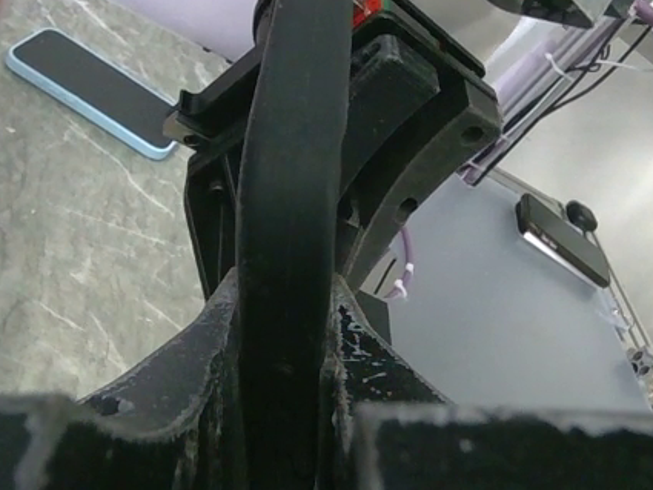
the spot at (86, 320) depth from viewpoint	419mm
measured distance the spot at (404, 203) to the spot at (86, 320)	269mm
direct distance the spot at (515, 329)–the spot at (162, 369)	658mm
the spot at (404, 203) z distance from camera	225mm
